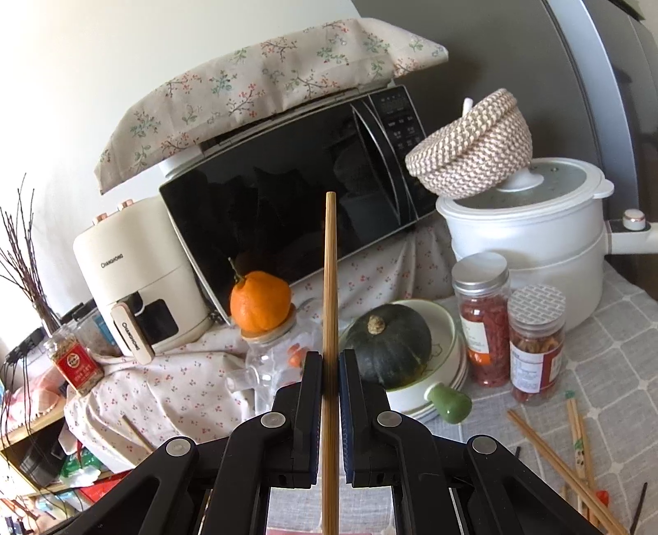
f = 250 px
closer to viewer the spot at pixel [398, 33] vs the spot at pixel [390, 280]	spot at pixel [398, 33]
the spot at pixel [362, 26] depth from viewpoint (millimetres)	391
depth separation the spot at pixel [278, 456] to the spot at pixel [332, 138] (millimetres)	391
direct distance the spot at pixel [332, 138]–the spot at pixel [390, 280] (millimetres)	291
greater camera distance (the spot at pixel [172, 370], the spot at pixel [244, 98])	spot at pixel [172, 370]
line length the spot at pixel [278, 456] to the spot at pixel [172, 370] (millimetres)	522
